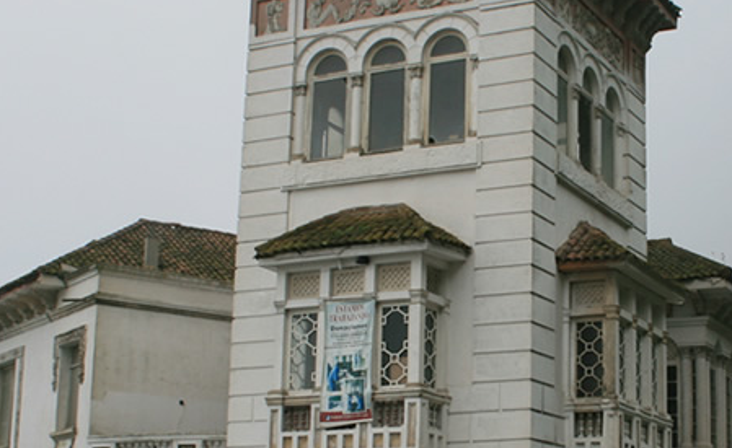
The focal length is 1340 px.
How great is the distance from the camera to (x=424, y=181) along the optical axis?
21752 mm

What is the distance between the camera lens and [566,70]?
22.8m

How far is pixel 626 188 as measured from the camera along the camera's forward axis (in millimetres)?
24543

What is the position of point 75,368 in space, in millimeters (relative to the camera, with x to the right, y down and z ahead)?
(-5959, 3024, 28580)

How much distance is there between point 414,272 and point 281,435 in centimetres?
330

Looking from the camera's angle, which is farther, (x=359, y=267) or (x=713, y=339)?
(x=713, y=339)

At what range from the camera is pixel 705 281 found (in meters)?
26.9

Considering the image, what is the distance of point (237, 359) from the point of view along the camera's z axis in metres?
22.5

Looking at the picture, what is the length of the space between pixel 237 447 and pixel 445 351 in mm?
3990

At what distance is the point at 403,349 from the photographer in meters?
20.3

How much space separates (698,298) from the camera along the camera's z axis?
27020 millimetres

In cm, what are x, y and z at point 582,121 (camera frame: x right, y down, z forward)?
(381, -182, 2360)

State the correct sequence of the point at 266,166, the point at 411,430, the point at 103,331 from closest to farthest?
the point at 411,430 → the point at 266,166 → the point at 103,331

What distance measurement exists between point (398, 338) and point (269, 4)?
6945 mm

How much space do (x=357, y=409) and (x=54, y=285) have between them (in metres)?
11.1

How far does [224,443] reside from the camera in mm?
25926

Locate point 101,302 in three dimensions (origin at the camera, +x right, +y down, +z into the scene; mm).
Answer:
(-5216, 1581, 27554)

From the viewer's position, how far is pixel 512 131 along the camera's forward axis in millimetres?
21075

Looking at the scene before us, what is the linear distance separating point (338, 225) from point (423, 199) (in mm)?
1419

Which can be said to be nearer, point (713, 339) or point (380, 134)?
point (380, 134)

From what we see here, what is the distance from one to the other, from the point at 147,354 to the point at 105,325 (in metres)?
1.07

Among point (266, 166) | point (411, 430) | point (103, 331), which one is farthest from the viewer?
point (103, 331)

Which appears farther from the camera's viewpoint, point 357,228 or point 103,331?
point 103,331
